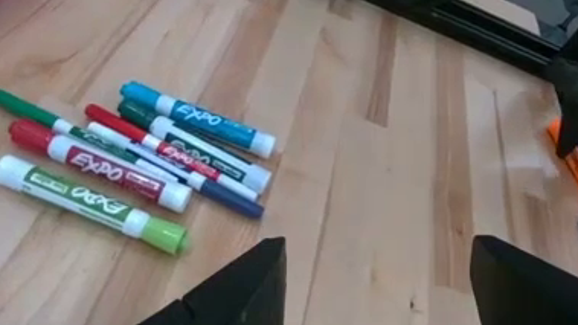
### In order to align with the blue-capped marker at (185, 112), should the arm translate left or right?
left

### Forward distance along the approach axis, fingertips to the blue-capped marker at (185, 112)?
0.269 m

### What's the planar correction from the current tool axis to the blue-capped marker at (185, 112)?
left: 0.127 m, down: 0.027 m

